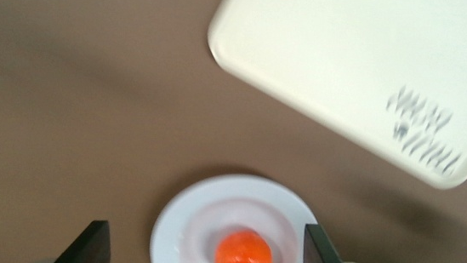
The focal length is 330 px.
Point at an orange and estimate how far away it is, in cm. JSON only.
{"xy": [243, 257], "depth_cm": 40.7}
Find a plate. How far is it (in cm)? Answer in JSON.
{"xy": [220, 206], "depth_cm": 42.7}
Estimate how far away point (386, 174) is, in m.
0.433
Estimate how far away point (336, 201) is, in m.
0.442
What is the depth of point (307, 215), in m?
0.430
